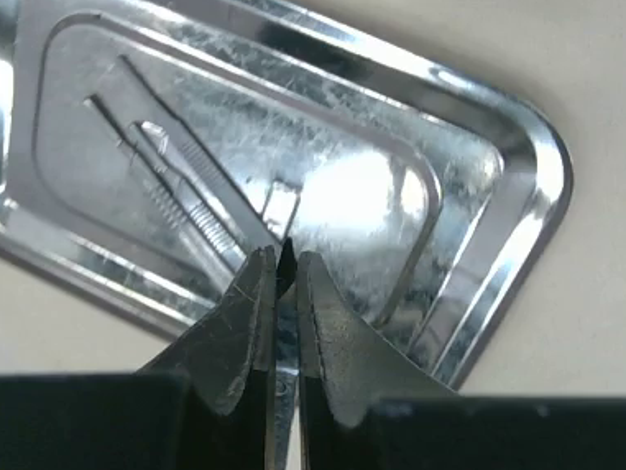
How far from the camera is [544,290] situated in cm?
23.9

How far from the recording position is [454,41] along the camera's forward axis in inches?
8.25

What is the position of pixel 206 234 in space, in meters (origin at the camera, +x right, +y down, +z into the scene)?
(-0.045, -0.001, 0.273)

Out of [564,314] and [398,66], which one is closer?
[398,66]

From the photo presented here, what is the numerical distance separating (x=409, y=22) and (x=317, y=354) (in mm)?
154

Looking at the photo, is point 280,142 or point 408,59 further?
point 280,142

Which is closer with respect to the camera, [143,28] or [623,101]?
[623,101]

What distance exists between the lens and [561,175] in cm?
21.7

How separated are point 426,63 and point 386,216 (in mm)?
59

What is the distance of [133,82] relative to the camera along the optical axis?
0.823 feet

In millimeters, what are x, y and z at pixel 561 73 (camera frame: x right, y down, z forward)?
(79, -52, 204)

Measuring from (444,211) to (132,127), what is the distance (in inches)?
5.05

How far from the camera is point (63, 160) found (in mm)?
278

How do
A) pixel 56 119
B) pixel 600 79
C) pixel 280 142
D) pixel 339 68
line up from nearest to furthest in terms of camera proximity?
pixel 600 79 → pixel 339 68 → pixel 280 142 → pixel 56 119

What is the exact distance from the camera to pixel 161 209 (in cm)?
27.4

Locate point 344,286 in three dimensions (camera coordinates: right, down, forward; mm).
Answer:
(12, 21, 264)

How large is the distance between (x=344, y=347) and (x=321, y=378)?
12mm

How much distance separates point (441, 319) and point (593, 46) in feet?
0.38

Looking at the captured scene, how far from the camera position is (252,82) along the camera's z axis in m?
0.24

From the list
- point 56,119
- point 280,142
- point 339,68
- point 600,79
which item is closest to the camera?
point 600,79

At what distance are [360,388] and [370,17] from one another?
167mm

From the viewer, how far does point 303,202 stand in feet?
0.83

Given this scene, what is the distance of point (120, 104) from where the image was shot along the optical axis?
25.7 centimetres
